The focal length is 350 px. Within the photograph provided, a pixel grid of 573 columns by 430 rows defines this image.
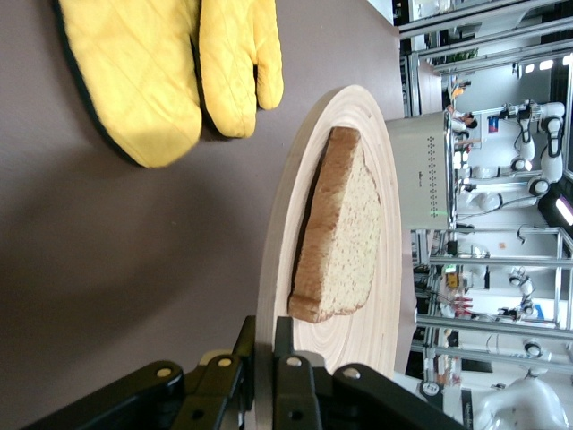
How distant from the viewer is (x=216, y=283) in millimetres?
308

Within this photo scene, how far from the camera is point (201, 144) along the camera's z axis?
29.6 cm

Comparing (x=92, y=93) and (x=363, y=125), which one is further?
(x=363, y=125)

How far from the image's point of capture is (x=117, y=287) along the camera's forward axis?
0.725ft

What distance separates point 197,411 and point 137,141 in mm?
179

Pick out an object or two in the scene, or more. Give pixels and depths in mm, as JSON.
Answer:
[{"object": "bread", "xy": [341, 241], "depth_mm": 206}]

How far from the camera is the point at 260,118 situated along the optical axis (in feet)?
1.254

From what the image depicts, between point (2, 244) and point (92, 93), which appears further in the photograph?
point (92, 93)

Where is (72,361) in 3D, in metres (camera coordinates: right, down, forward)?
(-0.122, 0.080, 0.194)

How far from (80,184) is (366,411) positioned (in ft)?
0.628

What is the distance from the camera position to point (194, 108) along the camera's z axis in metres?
0.264

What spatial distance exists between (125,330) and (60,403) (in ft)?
0.164

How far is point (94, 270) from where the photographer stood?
207mm

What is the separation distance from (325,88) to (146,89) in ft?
1.323

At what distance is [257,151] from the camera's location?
376 millimetres

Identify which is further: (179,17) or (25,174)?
(179,17)

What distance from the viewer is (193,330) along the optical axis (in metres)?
0.281

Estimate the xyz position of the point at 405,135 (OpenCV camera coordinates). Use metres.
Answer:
(0.239, -0.171, 0.714)
